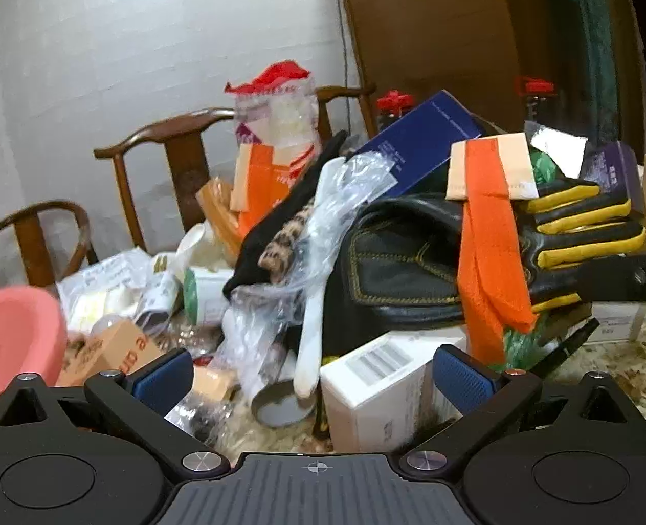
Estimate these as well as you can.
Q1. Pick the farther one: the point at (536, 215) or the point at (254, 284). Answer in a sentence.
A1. Of the point at (536, 215) and the point at (254, 284), the one with the larger depth is the point at (254, 284).

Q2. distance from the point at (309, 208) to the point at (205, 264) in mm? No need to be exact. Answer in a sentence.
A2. The straight-line distance between the point at (309, 208) and the point at (205, 264) is 116 mm.

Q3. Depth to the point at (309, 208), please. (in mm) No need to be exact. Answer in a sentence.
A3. From where the picture was taken, the point at (309, 208) is about 278 mm away.

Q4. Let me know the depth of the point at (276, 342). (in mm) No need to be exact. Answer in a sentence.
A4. In this image, the depth of the point at (276, 342) is roughly 222 mm.

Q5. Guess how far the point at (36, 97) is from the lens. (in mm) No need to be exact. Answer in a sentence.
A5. The depth of the point at (36, 97) is 1036 mm.

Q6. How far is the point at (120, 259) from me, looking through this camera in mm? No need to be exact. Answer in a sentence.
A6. The z-distance from the camera to the point at (120, 259) is 530 mm.

